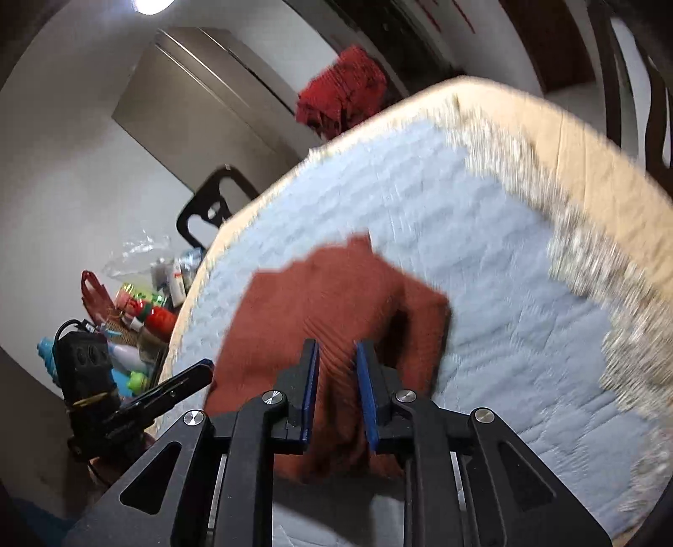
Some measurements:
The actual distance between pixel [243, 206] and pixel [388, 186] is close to 84.5 cm.
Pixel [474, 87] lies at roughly 32.1 cm from the camera.
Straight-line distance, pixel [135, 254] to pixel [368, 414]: 76.2 cm.
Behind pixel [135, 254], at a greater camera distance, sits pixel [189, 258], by 18.4 cm.
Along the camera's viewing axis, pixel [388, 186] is 29.6 cm out.
